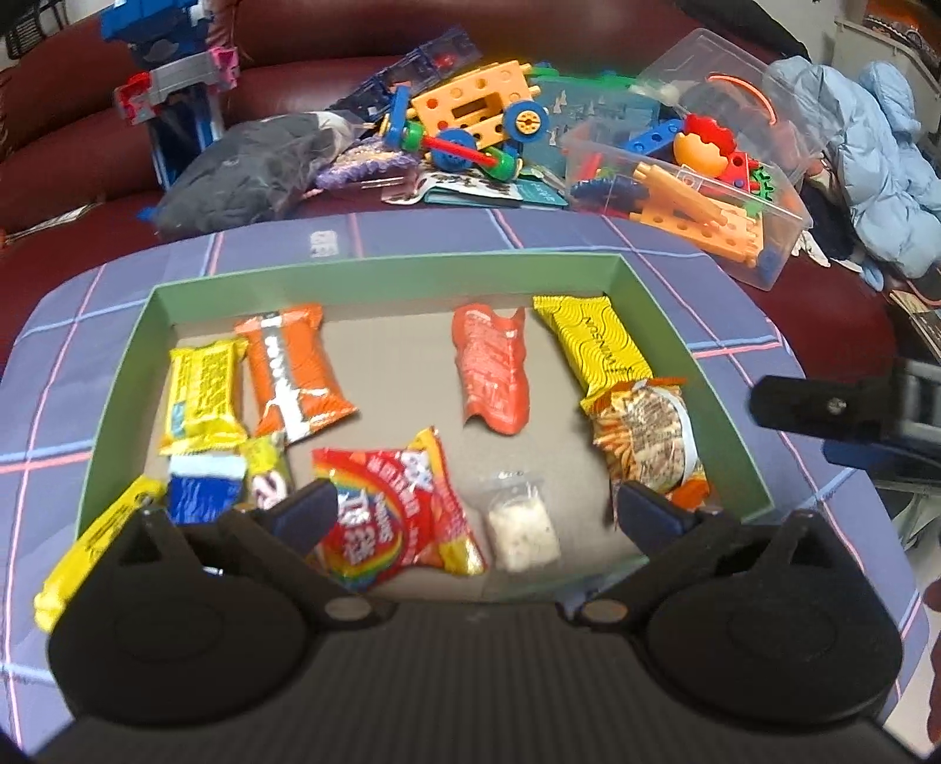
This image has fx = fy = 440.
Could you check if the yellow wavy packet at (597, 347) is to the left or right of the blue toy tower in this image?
right
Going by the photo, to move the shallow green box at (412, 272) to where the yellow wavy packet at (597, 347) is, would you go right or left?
right
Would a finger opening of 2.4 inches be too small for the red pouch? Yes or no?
no
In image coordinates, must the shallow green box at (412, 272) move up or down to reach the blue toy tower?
up
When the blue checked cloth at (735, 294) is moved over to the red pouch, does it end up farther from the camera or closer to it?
closer
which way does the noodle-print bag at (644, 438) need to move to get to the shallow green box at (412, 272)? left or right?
left
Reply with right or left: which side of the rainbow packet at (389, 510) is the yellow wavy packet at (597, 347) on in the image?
right
